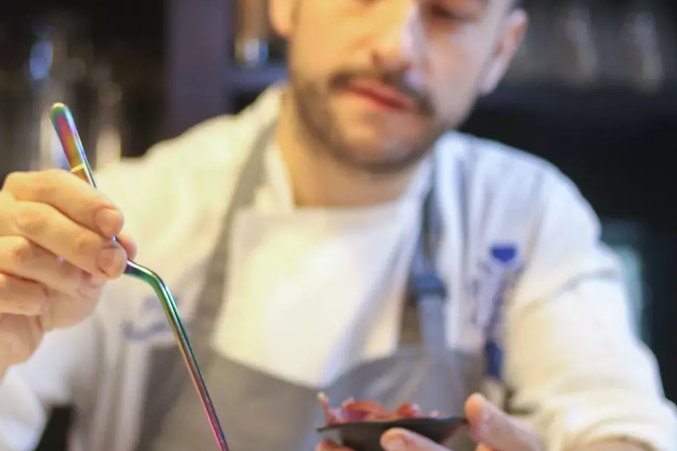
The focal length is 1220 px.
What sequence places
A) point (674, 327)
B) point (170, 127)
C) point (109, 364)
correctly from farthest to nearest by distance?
point (674, 327), point (170, 127), point (109, 364)

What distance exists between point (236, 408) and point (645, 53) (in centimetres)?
103

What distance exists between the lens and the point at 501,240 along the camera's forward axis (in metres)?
1.45

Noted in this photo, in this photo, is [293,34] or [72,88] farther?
[72,88]

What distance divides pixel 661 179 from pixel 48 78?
1.13m

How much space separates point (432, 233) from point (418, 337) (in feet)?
0.43

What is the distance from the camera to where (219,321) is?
135cm

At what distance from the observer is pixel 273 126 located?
149 cm

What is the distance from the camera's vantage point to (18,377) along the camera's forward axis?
1.19m

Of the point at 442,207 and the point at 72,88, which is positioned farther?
the point at 72,88

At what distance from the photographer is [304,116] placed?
1.36m

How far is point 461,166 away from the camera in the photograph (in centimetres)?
154

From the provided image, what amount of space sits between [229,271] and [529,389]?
13.9 inches

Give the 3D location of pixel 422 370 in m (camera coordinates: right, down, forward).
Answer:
(0.09, 0.16, 1.36)

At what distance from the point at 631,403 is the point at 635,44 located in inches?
36.5

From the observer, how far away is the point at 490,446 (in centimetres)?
94

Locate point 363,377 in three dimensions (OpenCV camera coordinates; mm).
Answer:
(27, 167, 1349)

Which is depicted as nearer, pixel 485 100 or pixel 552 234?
pixel 552 234

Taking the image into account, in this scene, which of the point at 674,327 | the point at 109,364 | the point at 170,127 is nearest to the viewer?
the point at 109,364

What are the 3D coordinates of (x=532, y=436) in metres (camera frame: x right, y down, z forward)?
(0.15, 0.16, 0.94)

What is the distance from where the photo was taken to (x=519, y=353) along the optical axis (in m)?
1.38

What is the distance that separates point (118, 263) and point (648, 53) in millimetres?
1406

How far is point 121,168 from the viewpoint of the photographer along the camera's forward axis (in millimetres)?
1442
